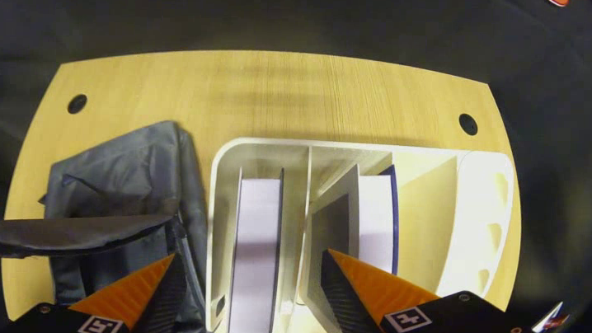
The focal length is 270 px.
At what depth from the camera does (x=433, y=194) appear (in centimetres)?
28.8

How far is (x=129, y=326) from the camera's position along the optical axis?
2.51 inches

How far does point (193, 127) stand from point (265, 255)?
1.141 feet

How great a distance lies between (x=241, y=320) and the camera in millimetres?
142

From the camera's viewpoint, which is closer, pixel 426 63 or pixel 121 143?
pixel 121 143

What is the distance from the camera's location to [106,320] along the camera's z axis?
5.9 centimetres

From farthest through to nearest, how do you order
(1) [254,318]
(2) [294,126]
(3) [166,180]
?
(2) [294,126]
(3) [166,180]
(1) [254,318]

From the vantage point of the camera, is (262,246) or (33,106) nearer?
(262,246)

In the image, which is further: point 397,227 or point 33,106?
point 33,106

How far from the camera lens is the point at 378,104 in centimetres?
49.4

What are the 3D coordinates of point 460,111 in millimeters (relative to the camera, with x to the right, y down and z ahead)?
(389, -132, 514)

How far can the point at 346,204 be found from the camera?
0.206 m

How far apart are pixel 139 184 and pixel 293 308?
0.312 m

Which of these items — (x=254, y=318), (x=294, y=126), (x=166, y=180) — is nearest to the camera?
(x=254, y=318)

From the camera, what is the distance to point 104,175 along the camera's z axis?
335mm

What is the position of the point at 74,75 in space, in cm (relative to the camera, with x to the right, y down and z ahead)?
(-54.4, -26.2, 45.3)

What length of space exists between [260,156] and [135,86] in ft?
1.294

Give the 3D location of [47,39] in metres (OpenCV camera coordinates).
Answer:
(-0.524, -0.319, 0.313)

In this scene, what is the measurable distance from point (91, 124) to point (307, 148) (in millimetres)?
459

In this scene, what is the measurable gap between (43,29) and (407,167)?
71.6 centimetres

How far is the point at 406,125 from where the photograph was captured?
1.586 ft

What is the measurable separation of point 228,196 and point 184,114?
266 mm

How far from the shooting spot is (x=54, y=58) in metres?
0.390
